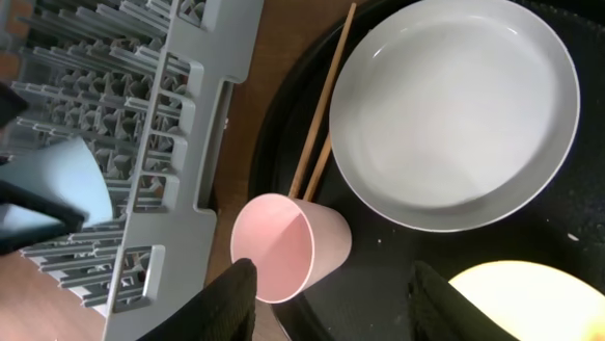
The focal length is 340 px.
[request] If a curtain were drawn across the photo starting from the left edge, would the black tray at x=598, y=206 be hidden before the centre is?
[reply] No.
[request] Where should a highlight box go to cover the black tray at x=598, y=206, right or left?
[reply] Right.
